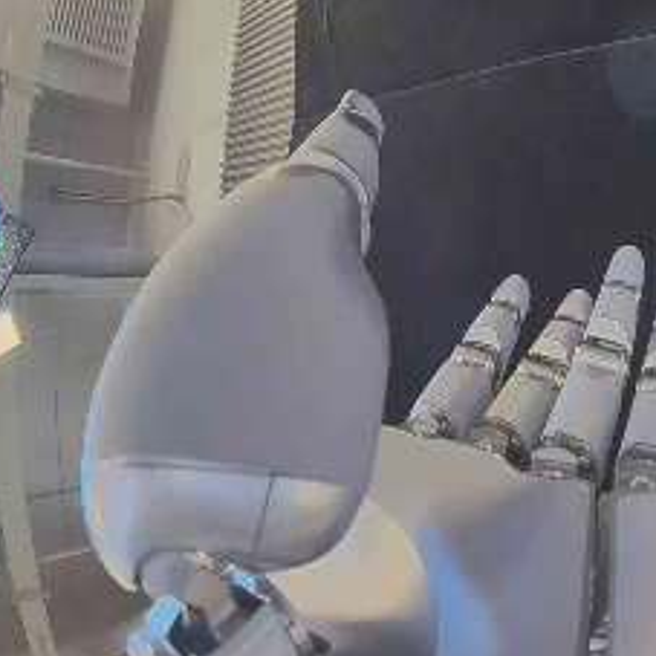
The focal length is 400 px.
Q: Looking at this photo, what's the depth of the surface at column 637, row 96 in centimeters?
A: 46.4 cm.
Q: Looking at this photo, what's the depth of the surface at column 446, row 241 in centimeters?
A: 76.5 cm.
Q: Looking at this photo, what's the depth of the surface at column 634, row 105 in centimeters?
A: 47.1 cm.
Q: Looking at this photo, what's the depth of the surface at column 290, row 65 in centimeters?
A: 120.8 cm.
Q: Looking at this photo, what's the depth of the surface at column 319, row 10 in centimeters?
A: 100.2 cm.
